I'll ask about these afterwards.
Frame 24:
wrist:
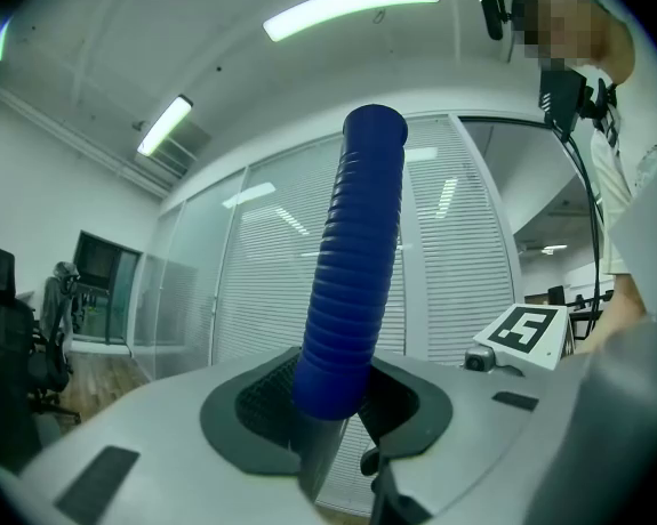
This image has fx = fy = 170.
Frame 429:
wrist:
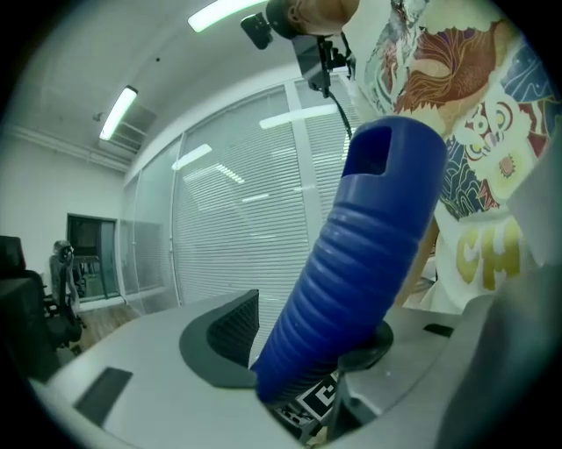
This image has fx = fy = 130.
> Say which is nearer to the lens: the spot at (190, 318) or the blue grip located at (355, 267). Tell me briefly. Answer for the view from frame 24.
The blue grip located at (355, 267) sits closer.
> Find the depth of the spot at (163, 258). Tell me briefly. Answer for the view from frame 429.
Roughly 111.9cm from the viewpoint.
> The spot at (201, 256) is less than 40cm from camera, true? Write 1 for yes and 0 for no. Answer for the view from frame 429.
0
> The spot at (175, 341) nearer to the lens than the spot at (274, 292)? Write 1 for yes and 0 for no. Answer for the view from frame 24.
0
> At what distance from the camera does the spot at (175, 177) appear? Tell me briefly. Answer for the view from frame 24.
Approximately 237.8cm.
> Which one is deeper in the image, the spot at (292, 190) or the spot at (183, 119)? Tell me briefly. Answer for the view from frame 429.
The spot at (183, 119), by depth.
